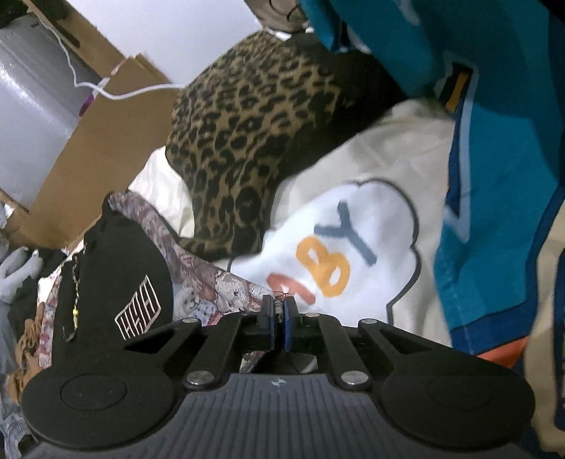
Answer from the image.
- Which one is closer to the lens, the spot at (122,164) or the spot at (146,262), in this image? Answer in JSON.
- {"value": "spot at (146,262)"}
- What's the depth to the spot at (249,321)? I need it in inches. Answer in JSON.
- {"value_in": 3.9}
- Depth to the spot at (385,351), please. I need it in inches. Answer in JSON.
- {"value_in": 2.6}
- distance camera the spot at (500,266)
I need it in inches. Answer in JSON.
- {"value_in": 4.5}
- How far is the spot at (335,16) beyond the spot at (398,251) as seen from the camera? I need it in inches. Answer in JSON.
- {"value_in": 2.1}
